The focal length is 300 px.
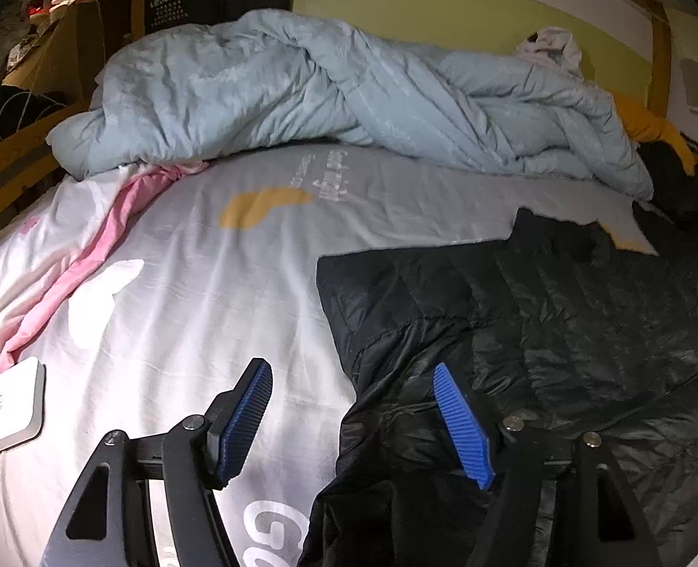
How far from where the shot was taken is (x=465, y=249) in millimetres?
234

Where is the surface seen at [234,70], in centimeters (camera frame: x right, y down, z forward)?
(-21.2, -39.4, 41.5)

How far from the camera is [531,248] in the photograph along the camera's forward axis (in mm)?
265

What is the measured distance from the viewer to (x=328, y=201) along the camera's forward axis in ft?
1.280

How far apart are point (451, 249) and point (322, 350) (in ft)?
0.423

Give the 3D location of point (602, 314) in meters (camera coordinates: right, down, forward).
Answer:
(0.212, 0.025, 0.180)

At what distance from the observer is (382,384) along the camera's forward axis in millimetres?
148

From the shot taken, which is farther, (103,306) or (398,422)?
(103,306)

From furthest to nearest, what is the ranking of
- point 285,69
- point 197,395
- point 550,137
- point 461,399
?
point 550,137, point 285,69, point 197,395, point 461,399

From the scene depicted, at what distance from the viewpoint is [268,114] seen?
0.482 meters

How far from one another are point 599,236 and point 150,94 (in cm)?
73.4

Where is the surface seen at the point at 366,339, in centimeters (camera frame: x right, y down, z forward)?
(1.0, 3.1, 16.1)

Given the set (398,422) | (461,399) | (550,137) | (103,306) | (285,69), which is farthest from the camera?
(550,137)

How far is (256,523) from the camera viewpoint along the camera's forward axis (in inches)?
4.43

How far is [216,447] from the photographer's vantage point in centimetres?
6.3

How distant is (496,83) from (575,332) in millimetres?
556

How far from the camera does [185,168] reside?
47.4 centimetres

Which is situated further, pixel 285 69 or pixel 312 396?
pixel 285 69

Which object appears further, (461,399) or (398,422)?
(398,422)

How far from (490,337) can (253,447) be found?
16.0 centimetres

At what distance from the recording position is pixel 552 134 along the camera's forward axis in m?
0.492

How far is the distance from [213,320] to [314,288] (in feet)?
0.296

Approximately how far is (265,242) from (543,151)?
24.27 inches
